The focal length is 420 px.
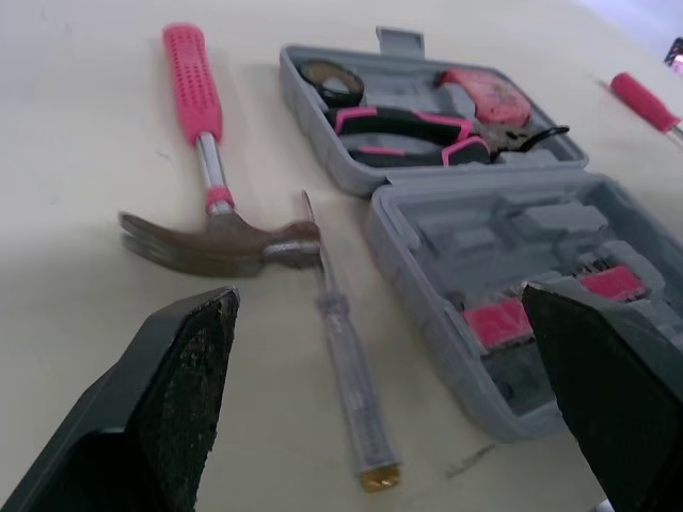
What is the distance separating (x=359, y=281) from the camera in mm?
173

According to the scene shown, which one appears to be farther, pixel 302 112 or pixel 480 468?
pixel 302 112

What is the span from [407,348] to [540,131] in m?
0.208

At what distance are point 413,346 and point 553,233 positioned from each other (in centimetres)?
11.8

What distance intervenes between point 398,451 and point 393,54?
25.0 centimetres

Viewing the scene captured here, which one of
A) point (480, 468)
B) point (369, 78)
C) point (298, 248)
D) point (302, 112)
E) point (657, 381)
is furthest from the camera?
point (369, 78)

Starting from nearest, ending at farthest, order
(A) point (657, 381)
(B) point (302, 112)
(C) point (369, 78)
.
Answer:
(A) point (657, 381) < (B) point (302, 112) < (C) point (369, 78)

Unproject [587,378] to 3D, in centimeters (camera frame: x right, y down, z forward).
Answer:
(4.4, 2.2, 7.7)

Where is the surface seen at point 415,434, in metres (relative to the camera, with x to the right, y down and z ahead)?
(0.023, 0.060, 0.141)

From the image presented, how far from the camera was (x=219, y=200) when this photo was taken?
0.173 m

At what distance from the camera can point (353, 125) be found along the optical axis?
226 millimetres

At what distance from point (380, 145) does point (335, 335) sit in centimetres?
12.3

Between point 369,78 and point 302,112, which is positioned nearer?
point 302,112

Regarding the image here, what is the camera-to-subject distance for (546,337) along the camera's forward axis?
0.092m

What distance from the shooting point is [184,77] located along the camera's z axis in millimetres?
208

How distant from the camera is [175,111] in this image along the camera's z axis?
0.668 ft

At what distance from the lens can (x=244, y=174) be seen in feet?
0.627

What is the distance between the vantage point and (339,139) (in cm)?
22.5

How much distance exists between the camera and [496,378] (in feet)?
0.510

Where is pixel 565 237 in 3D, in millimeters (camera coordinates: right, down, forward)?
(119, -10, 229)

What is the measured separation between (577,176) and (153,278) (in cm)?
25.4

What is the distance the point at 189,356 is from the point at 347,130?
0.177 metres

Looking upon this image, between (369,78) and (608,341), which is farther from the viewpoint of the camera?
(369,78)
